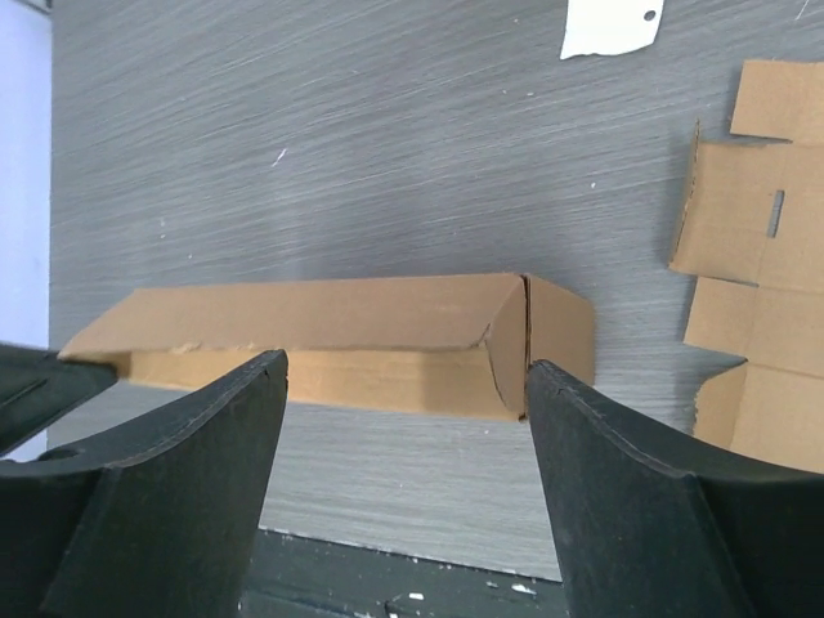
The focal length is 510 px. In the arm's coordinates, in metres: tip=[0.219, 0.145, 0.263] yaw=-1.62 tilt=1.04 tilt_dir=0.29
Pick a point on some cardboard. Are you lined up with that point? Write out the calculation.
Cardboard: at (407, 344)
Going straight down, the gripper lands at: (468, 364)
Error right in the image ~ -0.021 m
Error up in the image ~ 0.007 m
Image right, in the arm's axes = (cos(yaw), sin(yaw)) = (cos(-1.62), sin(-1.62)) = (-0.049, -0.999)
Image up, in the arm's axes = (-sin(yaw), cos(yaw)) = (0.999, -0.049)
Move = error right * image right + error up * image up = -0.021 * (-0.049, -0.999) + 0.007 * (0.999, -0.049) = (0.008, 0.021) m
New position = tip + move = (0.219, 0.145) + (0.008, 0.021) = (0.227, 0.166) m
Distance to move = sqrt(0.008**2 + 0.021**2) = 0.022 m
Lined up (within 0.02 m)? 0.022 >= 0.02, so no
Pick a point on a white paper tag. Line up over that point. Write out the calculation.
White paper tag: at (601, 26)
Going straight down, the gripper lands at: (468, 364)
Error right in the image ~ 0.023 m
Error up in the image ~ 0.240 m
Image right, in the arm's axes = (cos(yaw), sin(yaw)) = (cos(-1.62), sin(-1.62)) = (-0.049, -0.999)
Image up, in the arm's axes = (-sin(yaw), cos(yaw)) = (0.999, -0.049)
Move = error right * image right + error up * image up = 0.023 * (-0.049, -0.999) + 0.240 * (0.999, -0.049) = (0.239, -0.035) m
New position = tip + move = (0.219, 0.145) + (0.239, -0.035) = (0.458, 0.110) m
Distance to move = sqrt(0.239**2 + (-0.035)**2) = 0.242 m
Lined up to begin with (within 0.02 m)? 0.242 >= 0.02, so no
